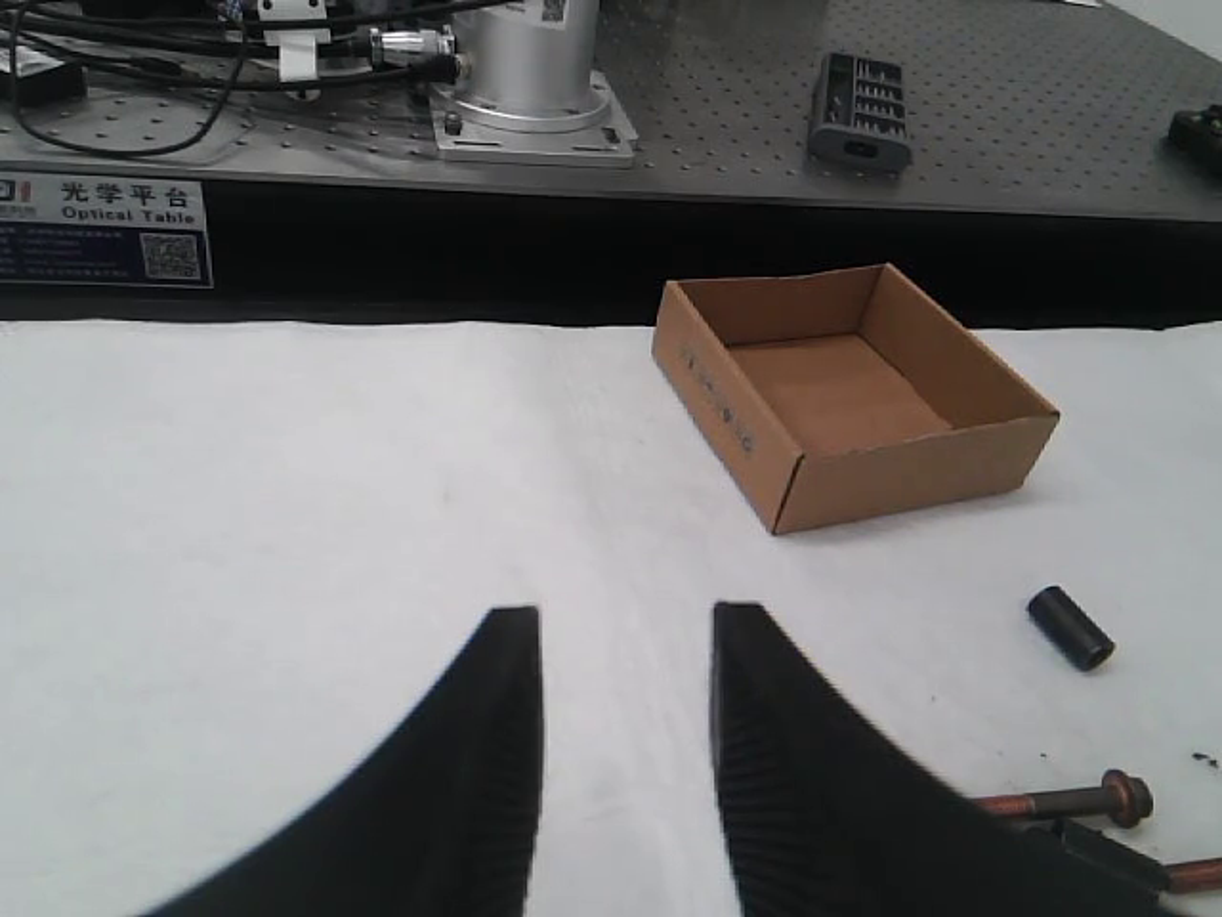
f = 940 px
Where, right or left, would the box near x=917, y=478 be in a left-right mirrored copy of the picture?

Left.

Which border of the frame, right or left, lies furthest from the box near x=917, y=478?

Left.

